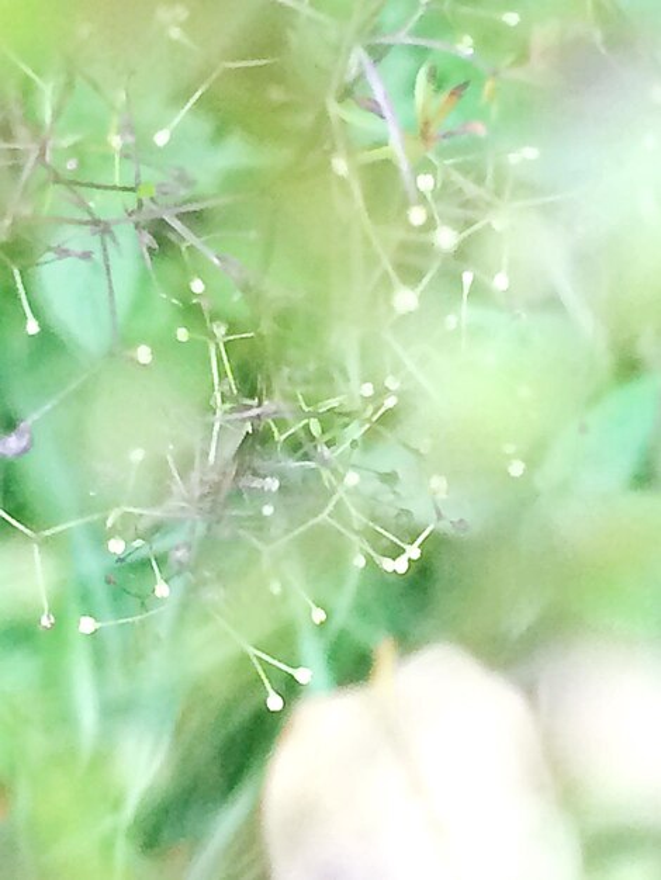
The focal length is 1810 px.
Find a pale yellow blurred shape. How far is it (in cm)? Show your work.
Pixel: (415, 783)
Edge pixels: (266, 783), (547, 780)
Size in the image = √((547 - 266)² + (783 - 780)²) = 281 px
Physical size ≈ 2.7 cm
Distance = focal length · physical size / size in the image = 1810 · 2.7 / 281 = 17.4 cm
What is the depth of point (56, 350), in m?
0.169
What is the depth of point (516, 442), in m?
0.174
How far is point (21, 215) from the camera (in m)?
0.168
